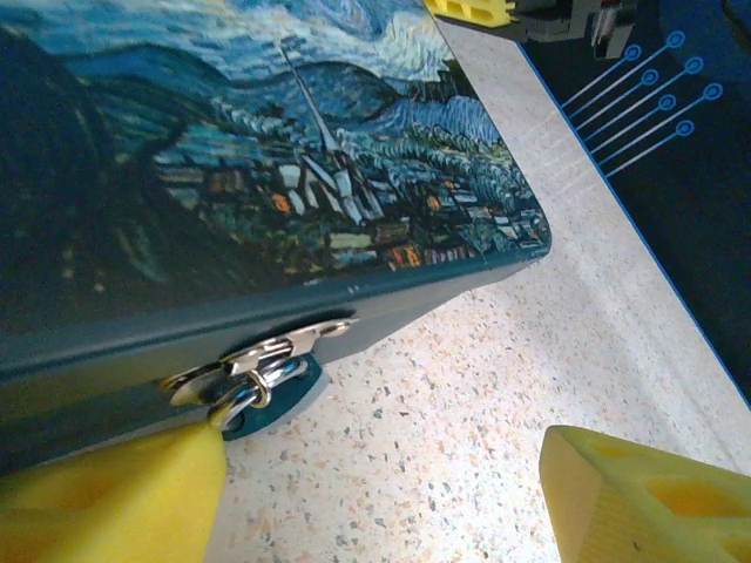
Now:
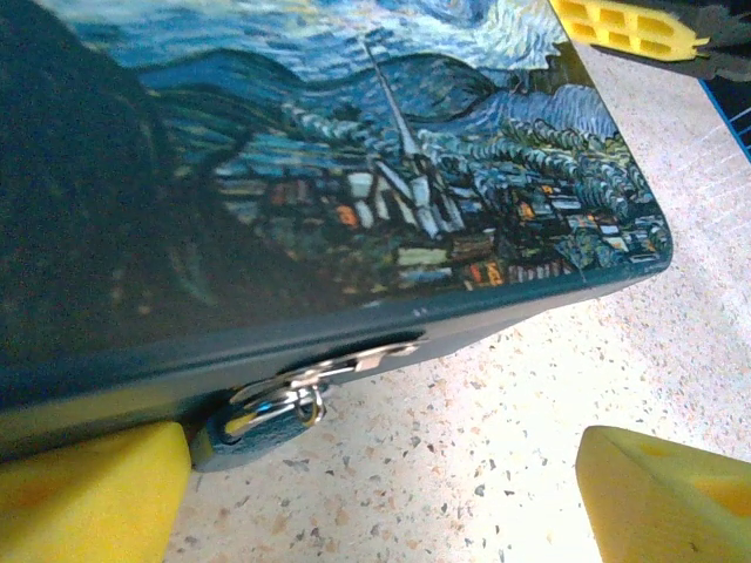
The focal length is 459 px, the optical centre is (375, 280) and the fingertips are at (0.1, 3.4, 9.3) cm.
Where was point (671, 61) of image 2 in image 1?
[496, 27]
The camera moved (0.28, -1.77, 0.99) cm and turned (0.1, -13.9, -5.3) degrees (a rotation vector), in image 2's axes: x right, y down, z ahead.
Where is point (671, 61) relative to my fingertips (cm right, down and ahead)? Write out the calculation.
In image 1: (496, 27)
Lens distortion: small
With the camera's turn undone = (496, 27) rotated by (-0.1, 13.9, 5.3) degrees = (652, 20)
Disparity in y = 20 − 61 = -41 px
Pixels from centre = 20 − 280 = -260 px
Depth = (focal length × move down − pixels from centre × move ahead) / disparity = (459 × (-1.77) − (-260) × 0.99) / (-41) = (-812.43 − (-257.4)) / (-41) = -555.03 / (-41) = 13.5 cm
Right of the camera ≈ 8.9 cm
Down from the camera ≈ -6.6 cm
From the fingertips = (right, down, depth) − fingertips = (8.9, -6.6, 13.5) − (0.1, 3.4, 9.3) = (8.8, -10.0, 4.2) cm
Between the fingers? no
